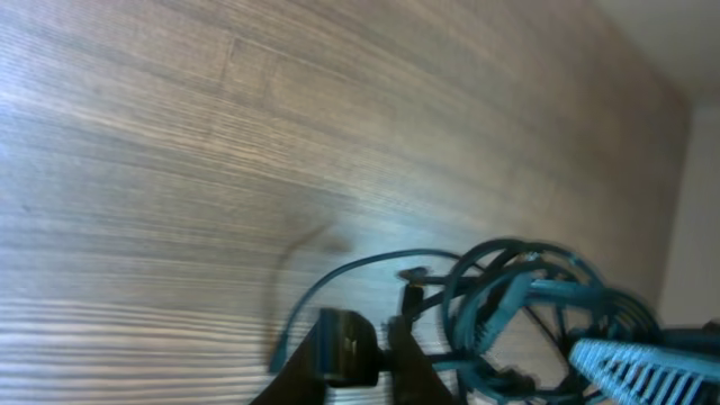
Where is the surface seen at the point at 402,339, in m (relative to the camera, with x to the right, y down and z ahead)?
(0.009, 0.029, 0.077)

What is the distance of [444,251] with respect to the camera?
1.420 ft

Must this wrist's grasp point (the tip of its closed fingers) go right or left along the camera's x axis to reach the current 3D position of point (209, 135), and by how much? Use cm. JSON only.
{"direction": "left", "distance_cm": 11.9}

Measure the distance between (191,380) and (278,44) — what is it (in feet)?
0.950

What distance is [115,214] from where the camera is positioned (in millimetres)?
259

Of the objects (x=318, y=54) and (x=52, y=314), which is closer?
(x=52, y=314)

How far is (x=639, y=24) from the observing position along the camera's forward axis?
1.927ft

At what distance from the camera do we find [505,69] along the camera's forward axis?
18.35 inches

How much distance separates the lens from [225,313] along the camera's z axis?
0.305 meters

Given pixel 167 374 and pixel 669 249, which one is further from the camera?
pixel 669 249

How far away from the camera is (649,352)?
7.44 inches

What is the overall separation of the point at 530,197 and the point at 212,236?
16.63 inches

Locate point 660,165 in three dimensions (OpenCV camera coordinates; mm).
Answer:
(612, -77, 735)

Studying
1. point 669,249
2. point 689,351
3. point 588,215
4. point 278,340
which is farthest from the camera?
point 669,249

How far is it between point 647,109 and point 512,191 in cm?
42.2

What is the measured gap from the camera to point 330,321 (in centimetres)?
8.6

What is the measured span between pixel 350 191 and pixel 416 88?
138mm

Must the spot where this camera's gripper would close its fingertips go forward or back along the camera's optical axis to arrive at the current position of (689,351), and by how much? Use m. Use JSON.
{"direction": "forward", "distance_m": 0.089}

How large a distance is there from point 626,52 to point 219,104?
0.689m

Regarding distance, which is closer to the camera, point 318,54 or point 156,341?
point 156,341

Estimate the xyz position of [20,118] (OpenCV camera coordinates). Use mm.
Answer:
(-216, -54, 229)

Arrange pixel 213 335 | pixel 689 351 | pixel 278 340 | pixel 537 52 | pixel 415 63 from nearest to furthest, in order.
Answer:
pixel 689 351 → pixel 213 335 → pixel 278 340 → pixel 415 63 → pixel 537 52

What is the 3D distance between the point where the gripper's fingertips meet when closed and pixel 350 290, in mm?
279

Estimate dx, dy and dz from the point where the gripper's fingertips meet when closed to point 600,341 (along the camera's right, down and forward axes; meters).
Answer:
(0.135, 0.044, 0.107)

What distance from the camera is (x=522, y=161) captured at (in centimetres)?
49.8

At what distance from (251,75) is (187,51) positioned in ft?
0.164

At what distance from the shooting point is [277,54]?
312mm
